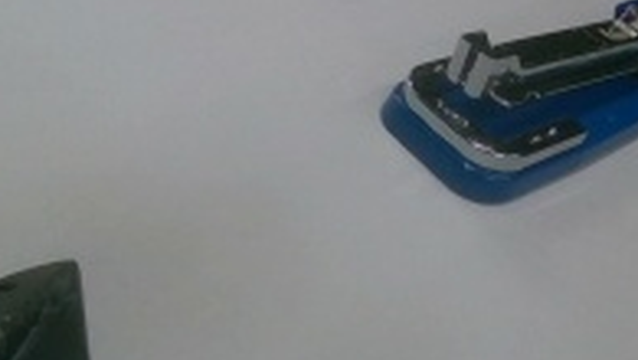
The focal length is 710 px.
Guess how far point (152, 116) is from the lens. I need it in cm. 23.1 cm
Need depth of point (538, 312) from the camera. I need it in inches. 7.9 in
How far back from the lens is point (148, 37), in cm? 26.4 cm
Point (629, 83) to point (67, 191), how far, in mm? 210 mm
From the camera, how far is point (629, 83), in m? 0.278 m
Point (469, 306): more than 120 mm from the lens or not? yep
